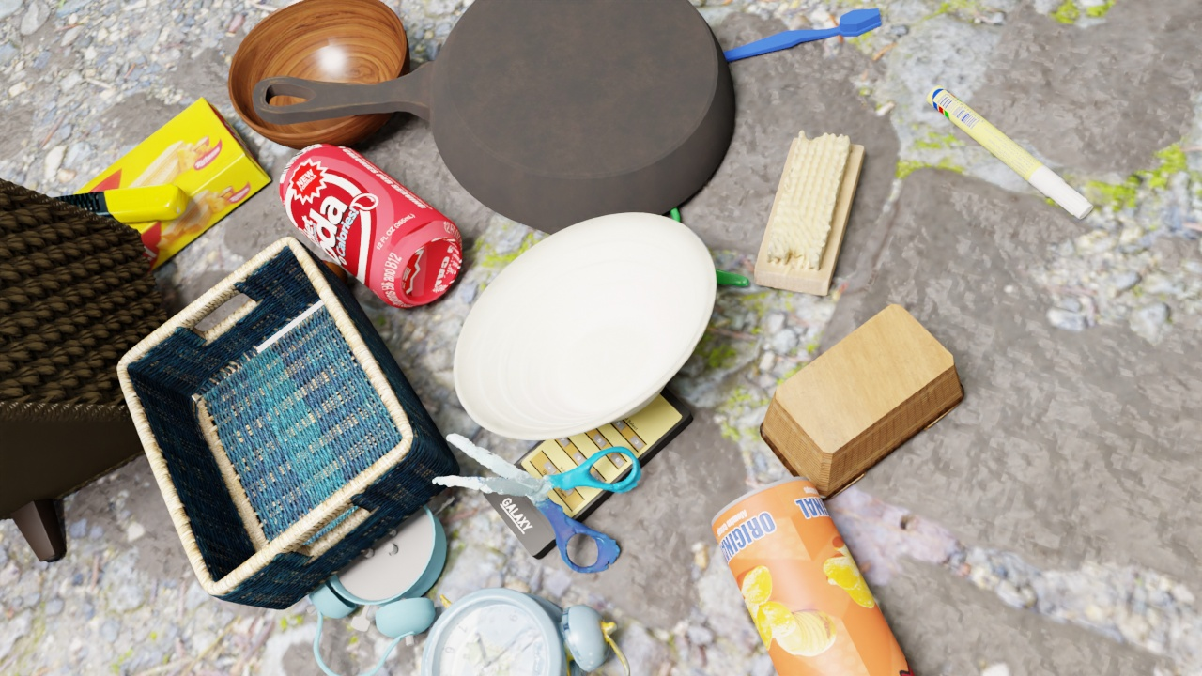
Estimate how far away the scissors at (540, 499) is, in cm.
50.5
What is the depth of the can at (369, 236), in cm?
63.6
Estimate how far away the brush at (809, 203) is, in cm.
57.3
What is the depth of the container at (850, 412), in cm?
49.9
